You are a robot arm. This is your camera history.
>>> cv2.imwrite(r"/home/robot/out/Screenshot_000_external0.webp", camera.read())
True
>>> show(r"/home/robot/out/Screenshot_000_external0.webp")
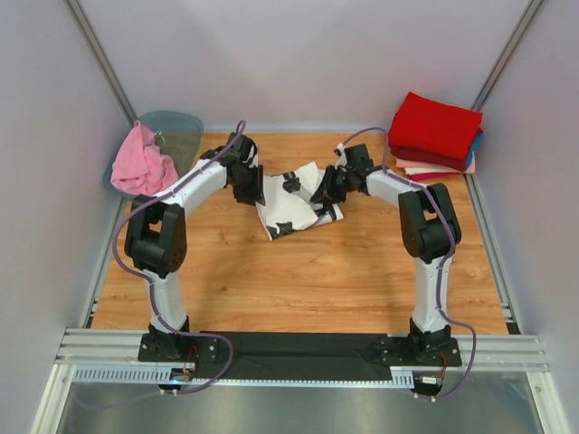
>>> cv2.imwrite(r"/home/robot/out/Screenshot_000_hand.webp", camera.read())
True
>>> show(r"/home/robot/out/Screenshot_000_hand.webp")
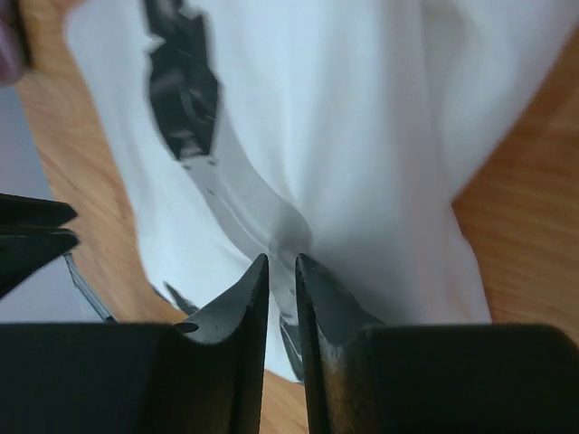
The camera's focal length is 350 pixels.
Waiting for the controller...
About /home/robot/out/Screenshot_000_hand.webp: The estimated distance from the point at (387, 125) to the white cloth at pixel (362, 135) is 0.3 in.
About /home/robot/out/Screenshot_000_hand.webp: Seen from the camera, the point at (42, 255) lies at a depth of 8.2 in.
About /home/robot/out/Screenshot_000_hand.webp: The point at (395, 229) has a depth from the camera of 4.5 in.
